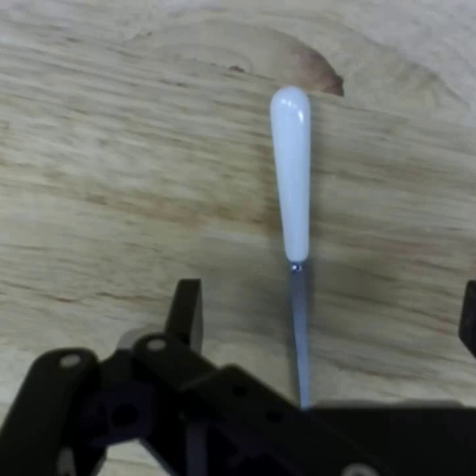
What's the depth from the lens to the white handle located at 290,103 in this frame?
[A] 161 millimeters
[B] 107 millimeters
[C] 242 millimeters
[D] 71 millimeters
[A] 161 millimeters
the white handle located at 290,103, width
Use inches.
0.5 inches.
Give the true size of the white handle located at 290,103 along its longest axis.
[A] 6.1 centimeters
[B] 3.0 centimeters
[A] 6.1 centimeters
